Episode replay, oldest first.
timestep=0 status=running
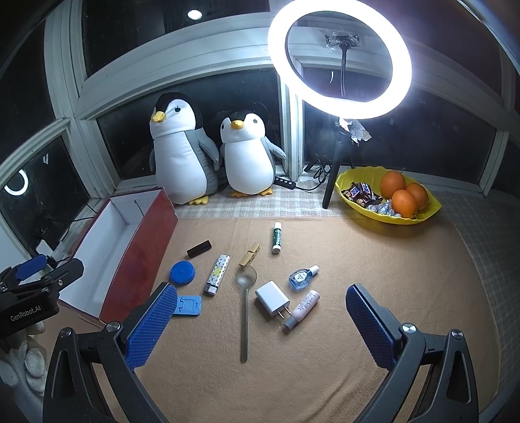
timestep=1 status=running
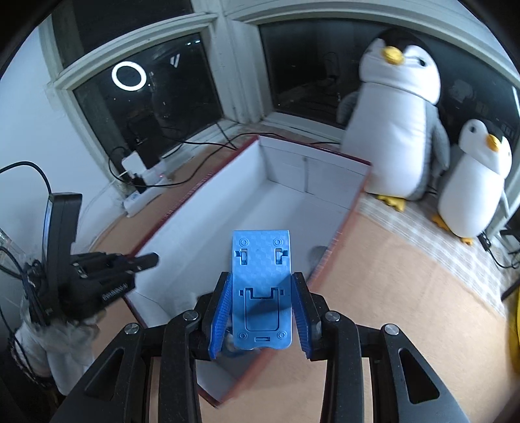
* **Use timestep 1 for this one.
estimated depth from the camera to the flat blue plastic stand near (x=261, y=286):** 0.117 m.
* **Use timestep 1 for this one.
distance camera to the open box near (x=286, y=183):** 0.361 m.
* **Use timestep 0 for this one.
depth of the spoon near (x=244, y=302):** 0.317 m.
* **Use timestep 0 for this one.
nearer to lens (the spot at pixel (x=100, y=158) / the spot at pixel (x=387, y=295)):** The spot at pixel (x=387, y=295).
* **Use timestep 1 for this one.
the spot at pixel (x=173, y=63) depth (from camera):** 0.355 m.
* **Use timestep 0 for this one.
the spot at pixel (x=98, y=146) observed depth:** 0.517 m.
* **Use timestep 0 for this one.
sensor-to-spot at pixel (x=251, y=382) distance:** 0.223 m.
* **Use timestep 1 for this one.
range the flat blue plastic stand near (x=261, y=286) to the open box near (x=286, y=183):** 0.274 m.
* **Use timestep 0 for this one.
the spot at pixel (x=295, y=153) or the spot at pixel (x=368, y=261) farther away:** The spot at pixel (x=295, y=153).
